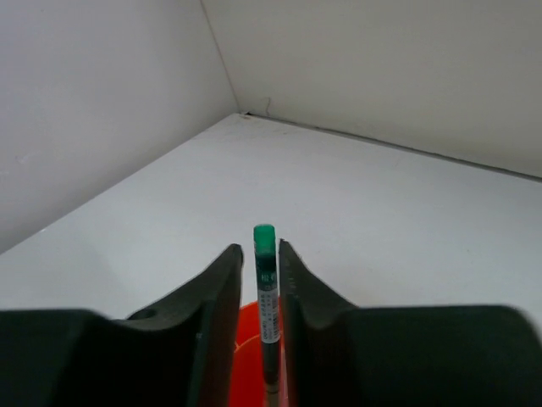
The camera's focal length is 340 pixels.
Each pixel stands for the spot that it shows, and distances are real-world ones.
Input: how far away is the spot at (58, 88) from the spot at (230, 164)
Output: approx. 0.323 m
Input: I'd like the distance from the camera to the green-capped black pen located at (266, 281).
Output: approx. 0.116 m
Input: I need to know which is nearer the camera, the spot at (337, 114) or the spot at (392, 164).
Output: the spot at (392, 164)
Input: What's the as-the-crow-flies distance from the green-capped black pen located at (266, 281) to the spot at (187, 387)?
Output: approx. 0.057 m
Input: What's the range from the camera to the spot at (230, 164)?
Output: approx. 0.606 m
